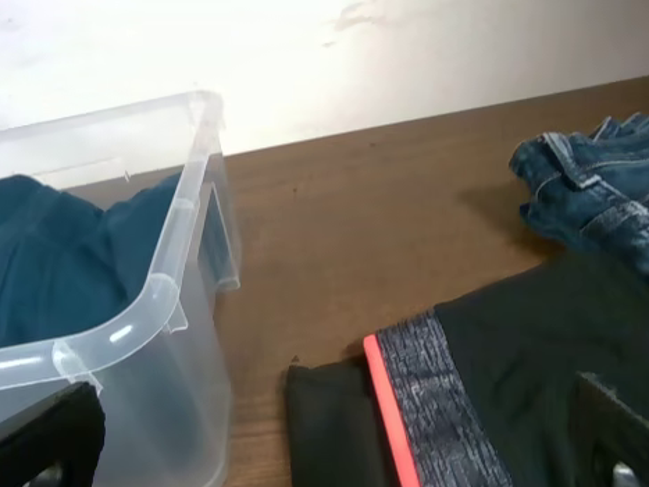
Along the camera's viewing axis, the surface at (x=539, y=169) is 33 cm out.
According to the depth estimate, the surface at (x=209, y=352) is 24 cm from the camera.
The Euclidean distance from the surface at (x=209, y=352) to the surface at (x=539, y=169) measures 26 cm.
